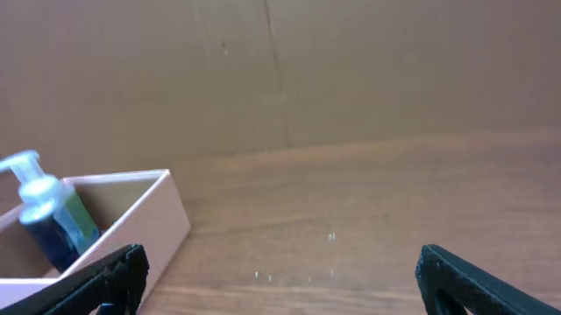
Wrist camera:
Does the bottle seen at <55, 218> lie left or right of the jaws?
Left.
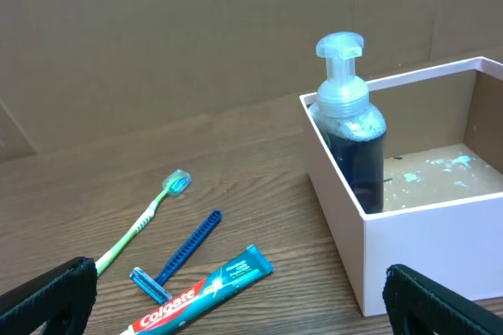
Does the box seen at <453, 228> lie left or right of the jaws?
Right.
